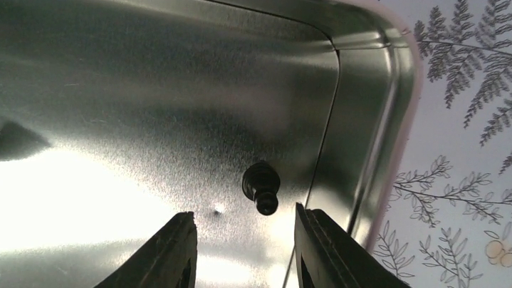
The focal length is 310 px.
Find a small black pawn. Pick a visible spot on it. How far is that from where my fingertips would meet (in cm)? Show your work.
Where the fingertips would meet: at (252, 228), depth ≈ 9.5 cm
Small black pawn: at (260, 177), depth ≈ 12.6 cm
Ahead = object depth - fingertip depth = 12.6 - 9.5 = 3.1 cm
Right of the fingertips ≈ 0.4 cm
Down from the fingertips ≈ -1.0 cm
Distance = √(ahead² + right² + down²) = √(3.1² + 0.4² + (-1.0)²) = 3.3 cm
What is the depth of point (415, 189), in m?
0.141
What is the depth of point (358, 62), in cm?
11.9
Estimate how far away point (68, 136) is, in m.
0.125
